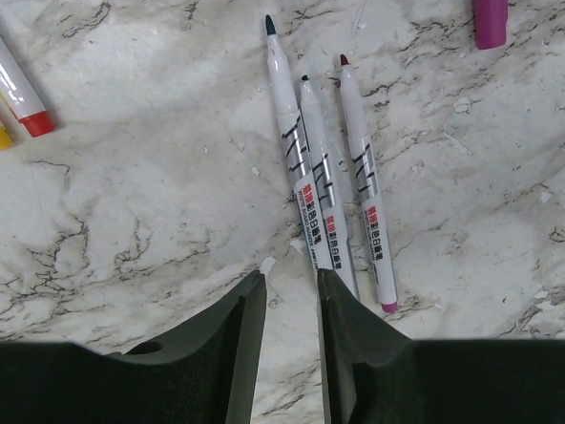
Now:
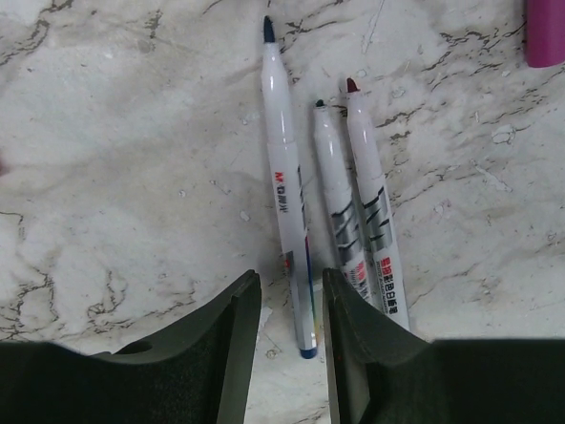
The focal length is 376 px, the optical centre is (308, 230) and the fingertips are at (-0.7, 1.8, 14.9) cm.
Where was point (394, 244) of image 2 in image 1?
[379, 196]
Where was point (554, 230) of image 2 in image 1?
[509, 190]
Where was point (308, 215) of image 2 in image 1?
[308, 169]
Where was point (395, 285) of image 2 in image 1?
[380, 232]
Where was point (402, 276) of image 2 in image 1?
[386, 227]
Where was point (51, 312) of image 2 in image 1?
[83, 259]
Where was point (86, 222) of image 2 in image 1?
[122, 174]
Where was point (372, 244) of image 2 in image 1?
[361, 196]
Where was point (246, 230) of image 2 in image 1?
[256, 183]
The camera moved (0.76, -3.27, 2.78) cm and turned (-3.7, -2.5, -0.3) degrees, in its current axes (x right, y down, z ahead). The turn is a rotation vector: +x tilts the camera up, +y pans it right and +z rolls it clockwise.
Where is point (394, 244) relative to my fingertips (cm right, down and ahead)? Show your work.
Same point in image 1: (379, 196)
Lens distortion: small
With the camera's turn undone = (379, 196) rotated by (3.7, 2.5, 0.3) degrees = (397, 171)
Shift in y = 171 - 244 = -73 px
Pixels from centre = 171 - 230 = -59 px
Depth = (focal length × move down - pixels from centre × move ahead) / shift = (376 × (-3.27) - (-59) × 2.78) / (-73) = (-1229.52 - (-164.02)) / (-73) = -1065.5 / (-73) = 14.6 cm
Right of the camera = (x - centre x) × depth / focal length = (394 - 308) × 14.6 / 376 = 3.3 cm
Down from the camera = (y - centre y) × depth / focal length = (244 - 230) × 14.6 / 376 = 0.5 cm
Offset = (right, down, depth) - fingertips = (3.3, 0.5, 14.6) - (-0.7, 1.8, 14.9) = (4.0, -1.3, -0.3) cm
Is that point where the fingertips would close? maybe
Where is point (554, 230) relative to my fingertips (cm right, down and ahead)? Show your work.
Same point in image 1: (509, 190)
Lens distortion: small
With the camera's turn undone = (509, 190) rotated by (3.7, 2.5, 0.3) degrees = (533, 165)
Shift in y = 165 - 230 = -65 px
Pixels from centre = 165 - 230 = -65 px
Depth = (focal length × move down - pixels from centre × move ahead) / shift = (376 × (-3.27) - (-65) × 2.78) / (-65) = (-1229.52 - (-180.7)) / (-65) = -1048.82 / (-65) = 16.1 cm
Right of the camera = (x - centre x) × depth / focal length = (554 - 308) × 16.1 / 376 = 10.5 cm
Down from the camera = (y - centre y) × depth / focal length = (230 - 230) × 16.1 / 376 = 0.0 cm
Offset = (right, down, depth) - fingertips = (10.5, 0.0, 16.1) - (-0.7, 1.8, 14.9) = (11.2, -1.8, 1.2) cm
Is that point where the fingertips would close? no
